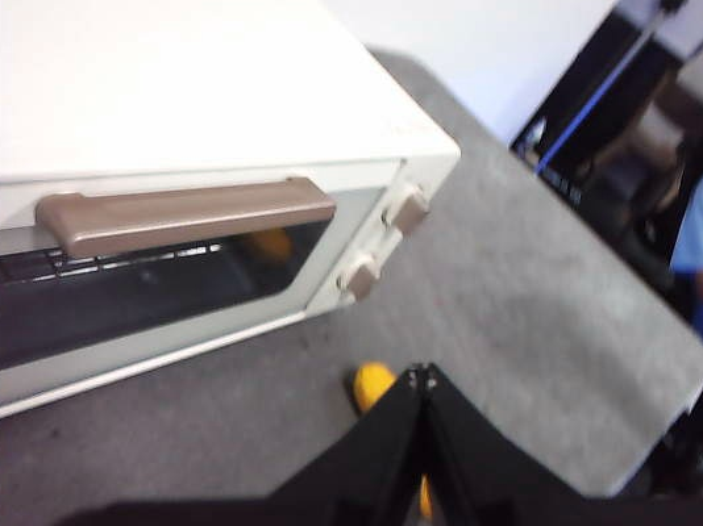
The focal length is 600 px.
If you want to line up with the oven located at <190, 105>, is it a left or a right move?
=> left
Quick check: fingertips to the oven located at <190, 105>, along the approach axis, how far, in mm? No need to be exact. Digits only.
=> 193
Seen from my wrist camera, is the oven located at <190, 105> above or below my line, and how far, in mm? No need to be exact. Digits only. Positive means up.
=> +41
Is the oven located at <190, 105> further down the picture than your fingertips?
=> no
